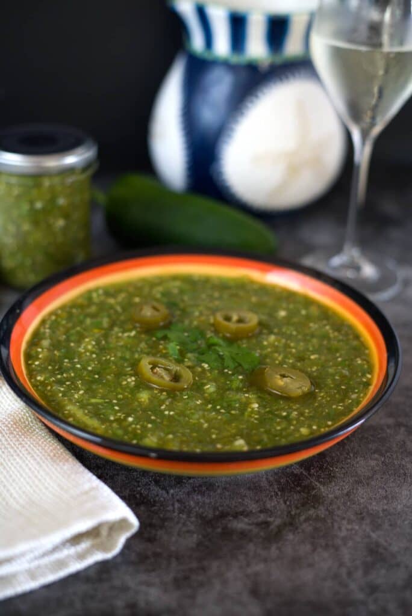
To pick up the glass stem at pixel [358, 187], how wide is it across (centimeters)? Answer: ~1.0 centimeters
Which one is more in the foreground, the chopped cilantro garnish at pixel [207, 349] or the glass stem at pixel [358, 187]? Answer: the chopped cilantro garnish
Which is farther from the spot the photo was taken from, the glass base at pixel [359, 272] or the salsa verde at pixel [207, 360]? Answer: the glass base
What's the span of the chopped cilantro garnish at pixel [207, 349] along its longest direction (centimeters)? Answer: ~5.4 centimeters
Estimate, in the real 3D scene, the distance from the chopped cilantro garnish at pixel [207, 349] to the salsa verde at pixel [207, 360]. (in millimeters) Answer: ~12 millimeters
